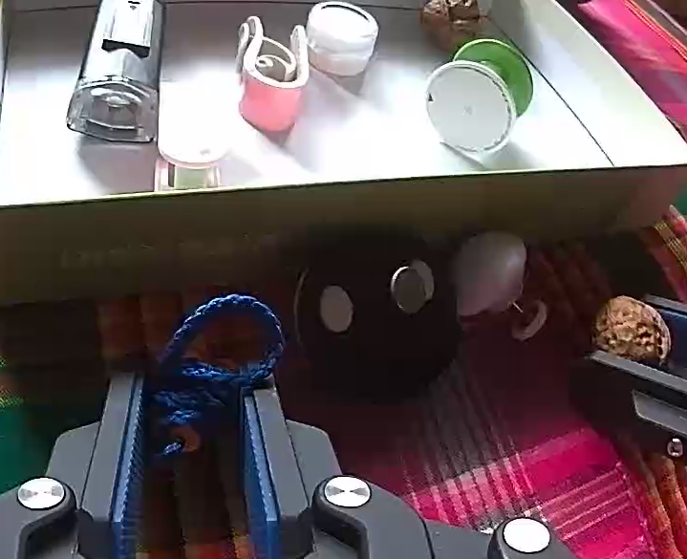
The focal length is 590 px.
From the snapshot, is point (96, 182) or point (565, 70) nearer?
point (96, 182)

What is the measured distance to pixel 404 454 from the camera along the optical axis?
136 mm

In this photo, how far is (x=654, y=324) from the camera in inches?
5.98

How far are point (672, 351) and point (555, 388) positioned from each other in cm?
4.4

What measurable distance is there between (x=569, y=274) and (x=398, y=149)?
7.2 cm

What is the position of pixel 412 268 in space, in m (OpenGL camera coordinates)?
(0.016, 0.002, -0.133)

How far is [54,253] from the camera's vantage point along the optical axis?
115mm

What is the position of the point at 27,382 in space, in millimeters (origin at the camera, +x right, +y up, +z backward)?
(-70, -25, -118)

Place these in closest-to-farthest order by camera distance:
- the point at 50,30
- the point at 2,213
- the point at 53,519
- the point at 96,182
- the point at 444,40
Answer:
the point at 53,519 < the point at 2,213 < the point at 96,182 < the point at 50,30 < the point at 444,40

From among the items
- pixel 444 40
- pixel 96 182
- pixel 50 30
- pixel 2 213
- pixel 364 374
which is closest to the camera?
pixel 2 213

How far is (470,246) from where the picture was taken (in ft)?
0.51

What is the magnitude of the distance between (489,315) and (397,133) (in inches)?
2.95

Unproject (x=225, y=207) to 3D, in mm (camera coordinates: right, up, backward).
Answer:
(-25, 15, -121)

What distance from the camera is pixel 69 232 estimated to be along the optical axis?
0.11 metres

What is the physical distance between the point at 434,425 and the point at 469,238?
5.2cm

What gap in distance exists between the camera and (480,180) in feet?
0.48

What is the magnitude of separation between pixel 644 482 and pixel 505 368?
57 millimetres

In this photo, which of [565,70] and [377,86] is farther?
[565,70]

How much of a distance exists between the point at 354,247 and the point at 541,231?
7.6 centimetres

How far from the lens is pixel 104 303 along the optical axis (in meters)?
0.13

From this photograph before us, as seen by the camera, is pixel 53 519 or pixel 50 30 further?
pixel 50 30

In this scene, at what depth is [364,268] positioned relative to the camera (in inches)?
5.23

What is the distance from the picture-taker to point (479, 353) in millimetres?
160
